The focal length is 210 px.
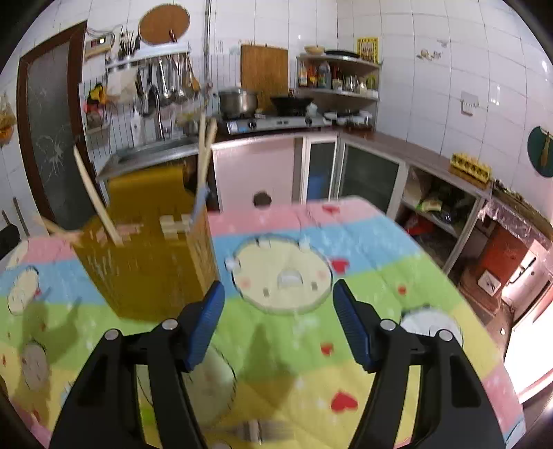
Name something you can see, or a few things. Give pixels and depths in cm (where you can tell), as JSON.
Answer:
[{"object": "basket", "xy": [149, 256], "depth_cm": 16.1}, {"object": "spoon handle", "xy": [204, 173], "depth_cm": 20.1}, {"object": "fork", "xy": [256, 430]}]

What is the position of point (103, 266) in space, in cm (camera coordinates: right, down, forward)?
(-18.1, 4.2, 16.4)

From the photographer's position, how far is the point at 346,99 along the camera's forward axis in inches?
70.11

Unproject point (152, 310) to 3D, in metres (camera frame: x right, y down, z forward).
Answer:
(-0.145, 0.097, 0.202)

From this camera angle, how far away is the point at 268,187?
1.378 m

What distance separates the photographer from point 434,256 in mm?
1141

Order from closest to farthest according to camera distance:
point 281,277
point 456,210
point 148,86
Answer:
point 281,277 → point 148,86 → point 456,210

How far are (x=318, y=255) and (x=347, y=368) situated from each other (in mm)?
175

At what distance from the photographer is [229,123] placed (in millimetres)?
1045

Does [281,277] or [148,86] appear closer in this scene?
[281,277]

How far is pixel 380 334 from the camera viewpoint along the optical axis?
6.3 centimetres

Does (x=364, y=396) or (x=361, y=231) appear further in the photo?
(x=361, y=231)

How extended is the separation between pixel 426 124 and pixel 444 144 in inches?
8.62

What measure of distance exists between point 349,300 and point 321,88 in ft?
6.408

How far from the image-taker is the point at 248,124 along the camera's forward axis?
109.5 centimetres

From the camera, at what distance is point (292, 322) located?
0.229 meters

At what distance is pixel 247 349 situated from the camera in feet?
0.668

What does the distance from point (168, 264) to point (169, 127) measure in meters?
1.425
